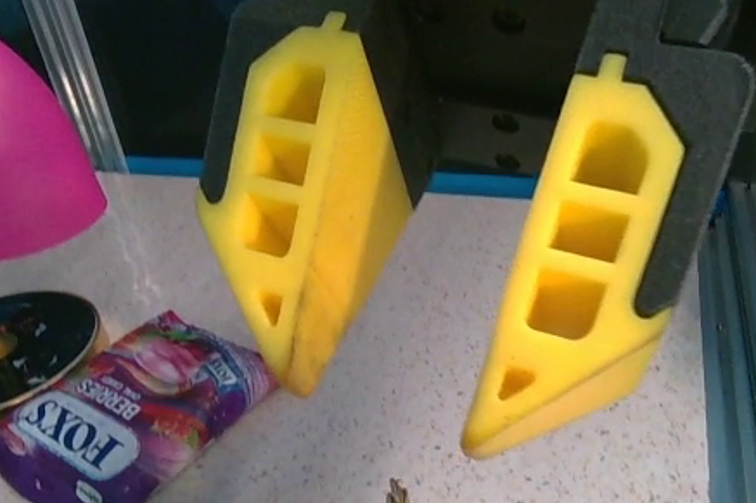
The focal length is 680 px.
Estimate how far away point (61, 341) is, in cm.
48.9
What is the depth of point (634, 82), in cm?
10.0
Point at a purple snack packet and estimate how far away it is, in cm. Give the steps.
Position in the image: (89, 448)
Edges: (35, 502), (208, 333)
Apparent span = sqrt((208 - 35)**2 + (502 - 333)**2) = 242 px
True span ~ 15.0 cm
Distance = focal length * true span / apparent span = 680 * 15.0 / 242 = 42.1 cm
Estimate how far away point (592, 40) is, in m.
0.101
